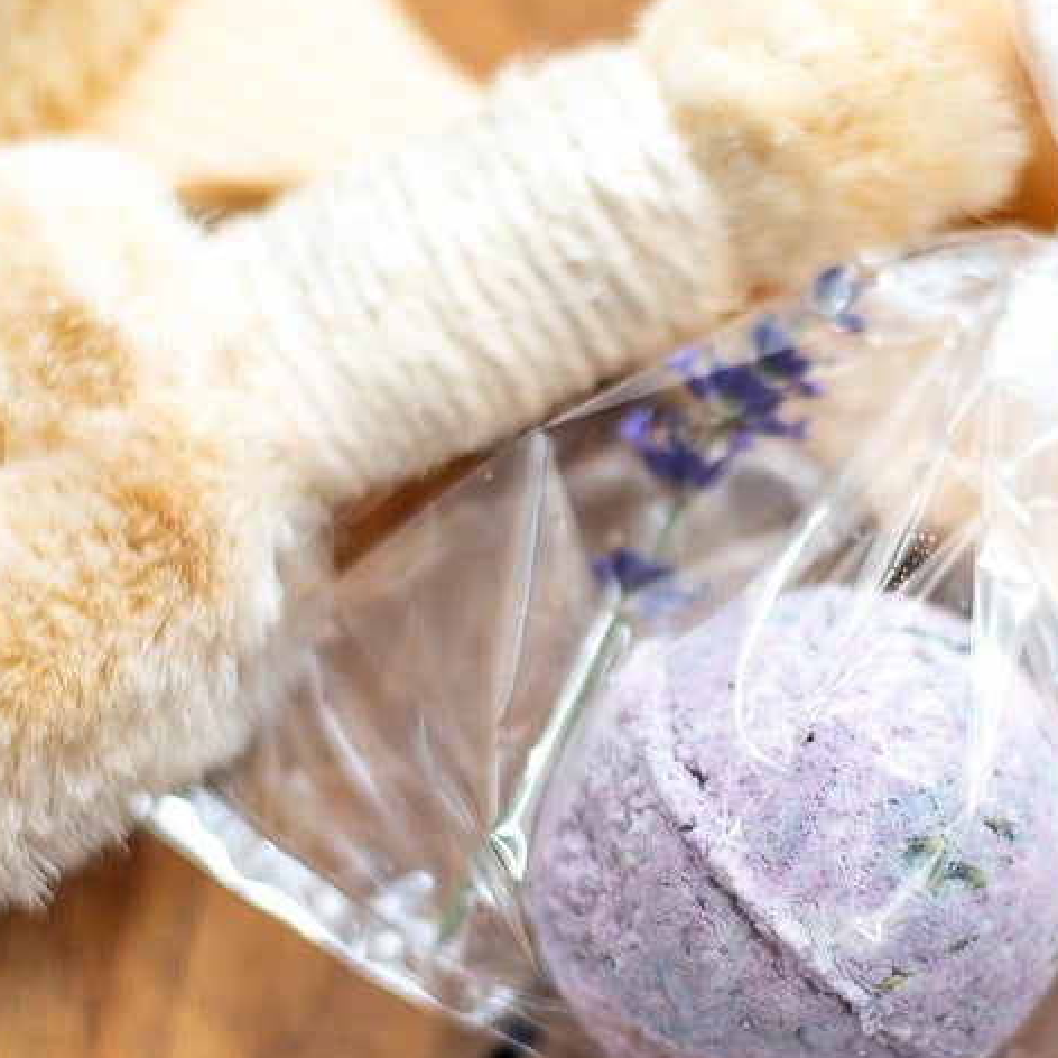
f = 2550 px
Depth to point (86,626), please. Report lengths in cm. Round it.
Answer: about 29 centimetres
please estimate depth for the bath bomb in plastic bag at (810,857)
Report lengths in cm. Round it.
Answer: about 29 centimetres
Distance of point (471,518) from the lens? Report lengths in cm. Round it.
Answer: about 34 centimetres
